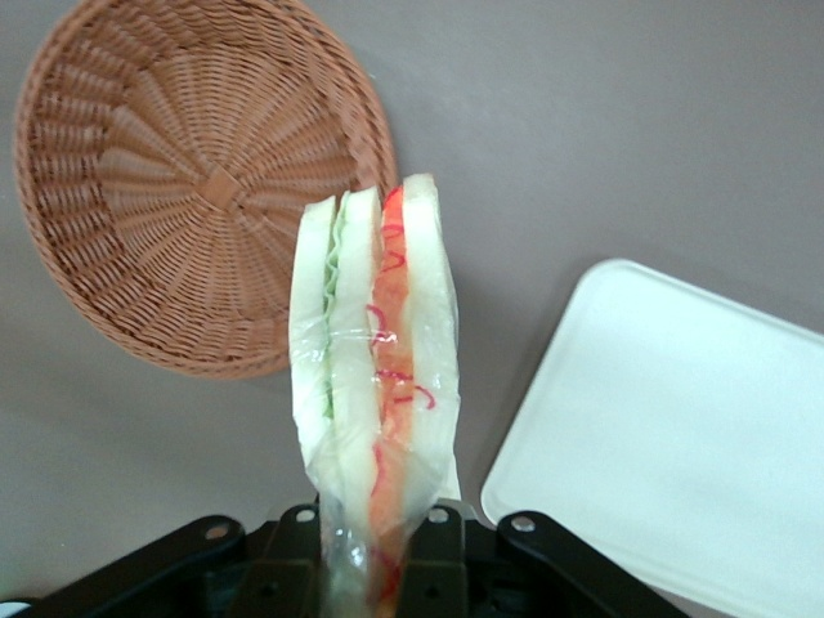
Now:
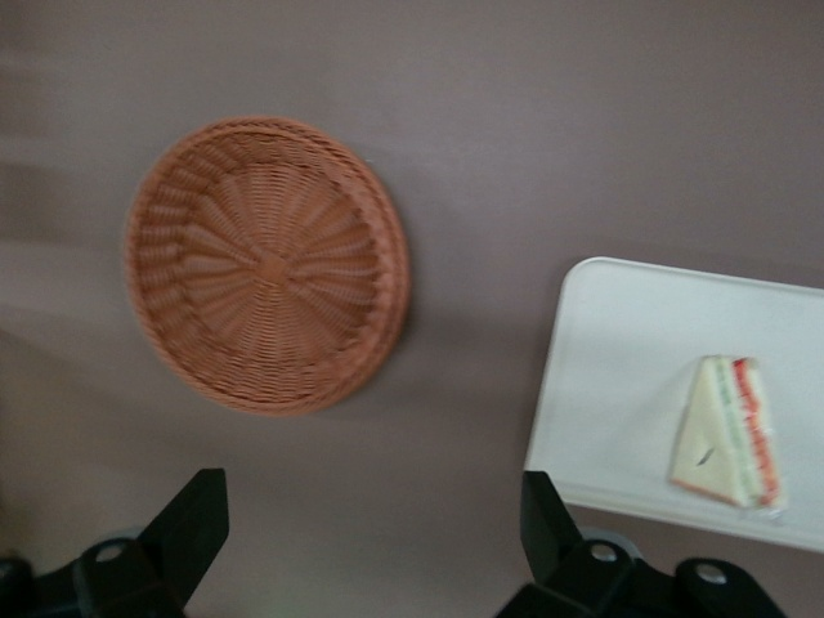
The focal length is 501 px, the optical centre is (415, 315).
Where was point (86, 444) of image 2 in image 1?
out of view
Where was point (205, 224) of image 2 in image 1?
[140, 111]
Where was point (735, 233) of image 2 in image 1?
[790, 265]
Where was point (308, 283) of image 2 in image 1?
[263, 217]
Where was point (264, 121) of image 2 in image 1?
out of view
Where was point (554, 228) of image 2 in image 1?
[582, 213]
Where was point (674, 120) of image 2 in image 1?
[757, 110]
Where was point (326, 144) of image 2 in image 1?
[320, 34]
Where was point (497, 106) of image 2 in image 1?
[548, 41]
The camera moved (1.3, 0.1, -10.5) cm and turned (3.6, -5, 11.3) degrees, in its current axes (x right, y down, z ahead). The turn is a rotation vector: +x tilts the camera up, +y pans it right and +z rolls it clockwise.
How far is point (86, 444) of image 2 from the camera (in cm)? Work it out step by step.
In image 1: out of view, so can't triangulate
Depth by eye ≈ 61.4 cm
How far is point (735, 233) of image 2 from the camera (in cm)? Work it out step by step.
In image 1: (790, 265)
Lens distortion: small
Without the rotation = (790, 265) rotated by (-3.6, 5, -11.3) degrees = (843, 213)
Shift in x = 843 - 735 = 108 px
Pixels from centre = 843 - 415 = 428 px
Depth = (focal length · move right - pixels from centre · move ahead) / shift = (501 · 1.3 - 428 · (-10.5)) / 108 = (651.3 - (-4494)) / 108 = 5145.3 / 108 = 47.6 cm
